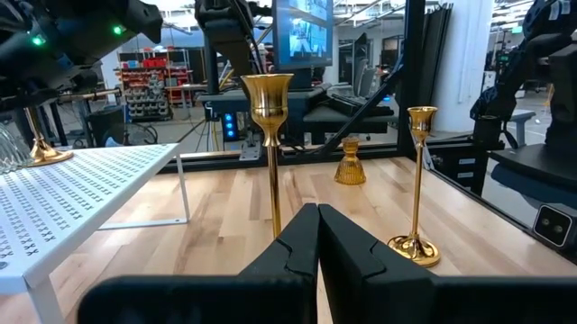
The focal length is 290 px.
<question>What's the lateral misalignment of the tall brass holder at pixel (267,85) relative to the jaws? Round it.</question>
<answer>1 inch left or so.</answer>
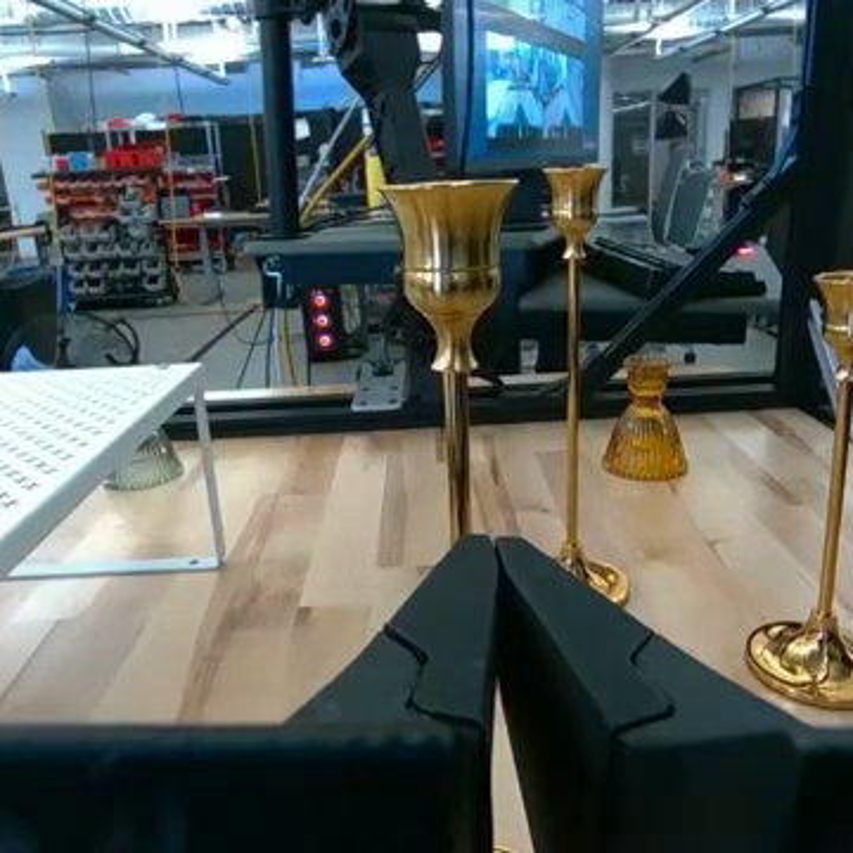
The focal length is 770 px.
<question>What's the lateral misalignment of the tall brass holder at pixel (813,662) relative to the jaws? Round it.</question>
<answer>7 inches right or so.</answer>
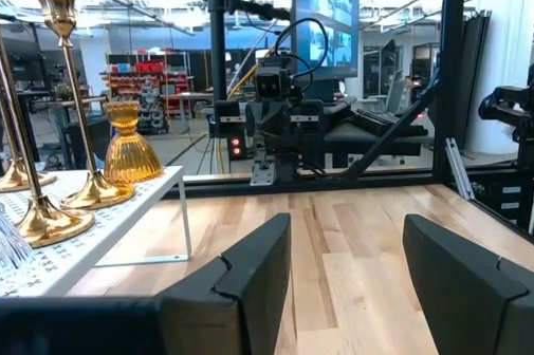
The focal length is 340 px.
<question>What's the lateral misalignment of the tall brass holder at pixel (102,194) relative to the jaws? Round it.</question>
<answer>9 inches left or so.</answer>
